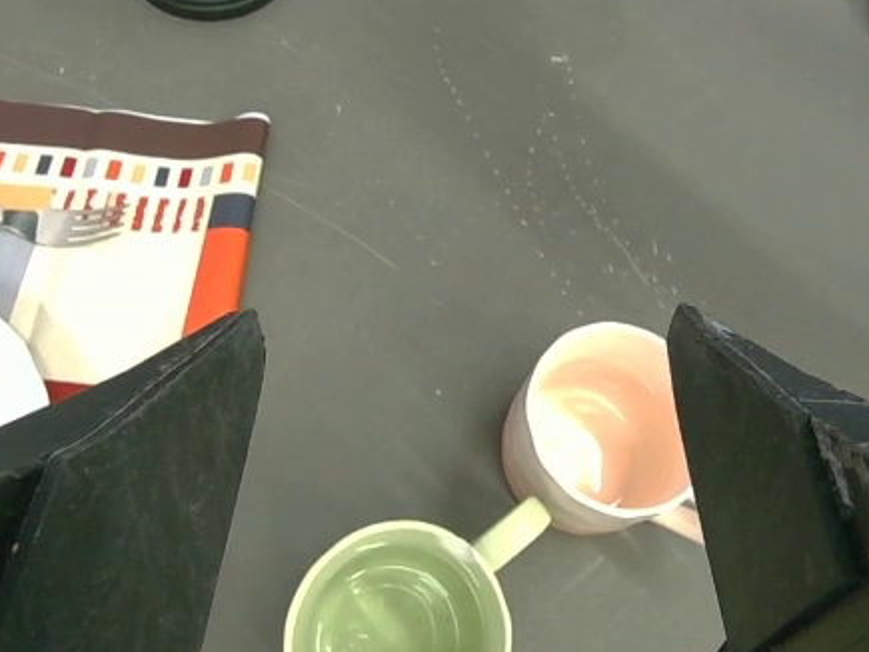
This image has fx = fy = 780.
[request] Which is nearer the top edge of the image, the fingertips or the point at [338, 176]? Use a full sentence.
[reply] The point at [338, 176] is closer to the top edge than the fingertips.
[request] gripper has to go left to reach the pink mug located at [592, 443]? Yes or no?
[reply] no
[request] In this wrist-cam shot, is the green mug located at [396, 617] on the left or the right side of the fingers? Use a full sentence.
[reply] The green mug located at [396, 617] lies to the gripper's left.
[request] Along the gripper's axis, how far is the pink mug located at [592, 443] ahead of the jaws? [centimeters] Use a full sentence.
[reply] Projected onto the approach axis, the distance from the fingertips to the pink mug located at [592, 443] comes to 10.4 centimeters.
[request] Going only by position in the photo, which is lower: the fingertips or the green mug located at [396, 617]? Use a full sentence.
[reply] In the photo, the green mug located at [396, 617] appears lower than the fingertips.
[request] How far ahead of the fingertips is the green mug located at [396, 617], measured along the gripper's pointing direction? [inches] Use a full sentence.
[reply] The forward distance from the fingertips along the gripper's axis to the green mug located at [396, 617] is 0.6 inches.
